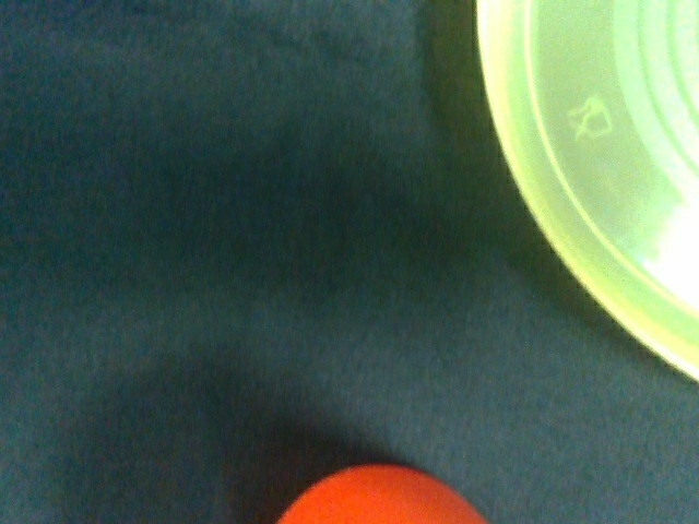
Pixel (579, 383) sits 16 cm from the camera.
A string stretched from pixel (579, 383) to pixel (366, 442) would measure 5 cm.
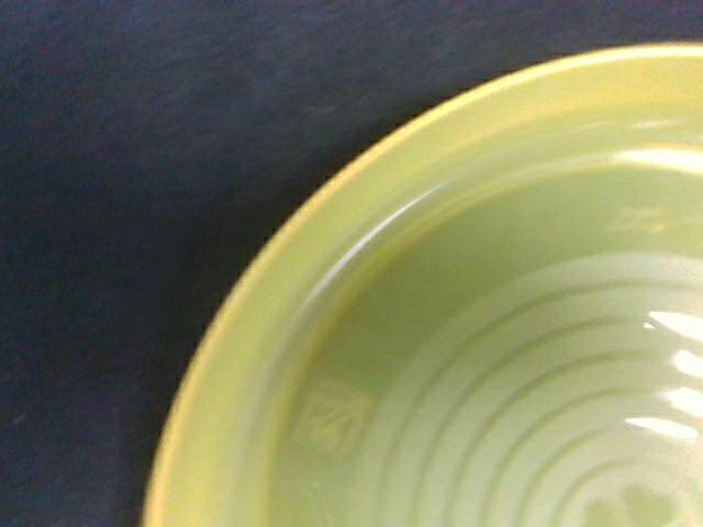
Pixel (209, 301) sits 14 cm from the camera.
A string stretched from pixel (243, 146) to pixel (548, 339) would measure 8 cm.
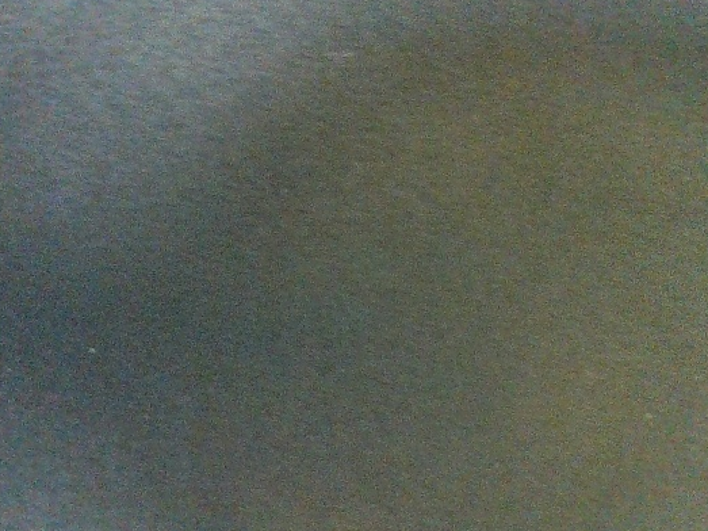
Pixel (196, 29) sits 19 cm from the camera.
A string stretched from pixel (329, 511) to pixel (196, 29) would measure 11 cm.
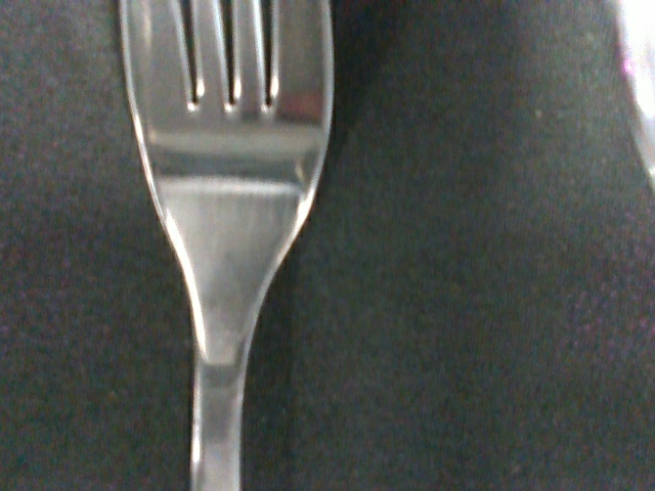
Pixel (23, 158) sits 9 cm from the camera.
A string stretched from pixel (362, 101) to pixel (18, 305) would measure 6 cm.
